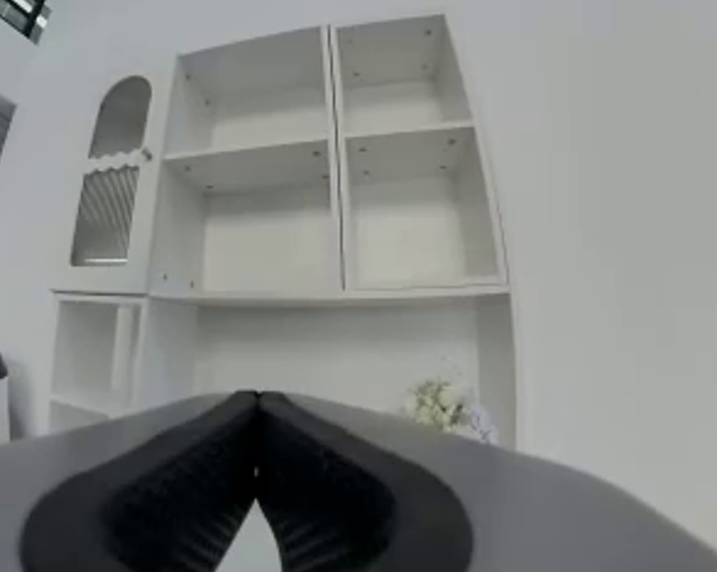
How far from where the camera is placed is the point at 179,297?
0.698 meters

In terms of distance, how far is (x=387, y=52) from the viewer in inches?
33.06

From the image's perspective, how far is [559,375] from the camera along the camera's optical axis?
0.831 metres

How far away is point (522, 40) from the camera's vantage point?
927 mm

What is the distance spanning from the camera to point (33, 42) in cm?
132.6

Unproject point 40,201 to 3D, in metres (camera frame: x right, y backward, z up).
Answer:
(-1.302, -1.138, 0.309)

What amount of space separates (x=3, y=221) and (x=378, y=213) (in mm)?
1675

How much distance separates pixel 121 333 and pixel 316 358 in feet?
1.880

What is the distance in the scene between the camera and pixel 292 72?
890 millimetres

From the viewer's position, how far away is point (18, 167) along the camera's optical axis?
1.207 metres

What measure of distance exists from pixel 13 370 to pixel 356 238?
141.6 centimetres

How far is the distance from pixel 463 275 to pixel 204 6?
1381mm

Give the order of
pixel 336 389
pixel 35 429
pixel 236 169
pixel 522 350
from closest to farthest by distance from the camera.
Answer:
1. pixel 522 350
2. pixel 236 169
3. pixel 336 389
4. pixel 35 429

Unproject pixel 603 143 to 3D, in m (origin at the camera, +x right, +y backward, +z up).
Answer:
(0.649, -0.871, 0.336)

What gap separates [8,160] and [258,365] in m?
1.695

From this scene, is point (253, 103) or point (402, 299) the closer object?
point (402, 299)

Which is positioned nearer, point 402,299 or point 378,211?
point 402,299

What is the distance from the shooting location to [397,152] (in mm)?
783

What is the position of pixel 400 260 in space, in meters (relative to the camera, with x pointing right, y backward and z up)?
(0.101, -0.912, 0.061)

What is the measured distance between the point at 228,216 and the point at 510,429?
2.665 feet

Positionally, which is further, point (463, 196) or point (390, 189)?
point (390, 189)

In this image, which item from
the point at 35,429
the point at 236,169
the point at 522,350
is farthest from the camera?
the point at 35,429

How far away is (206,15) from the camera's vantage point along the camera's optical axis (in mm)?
1102
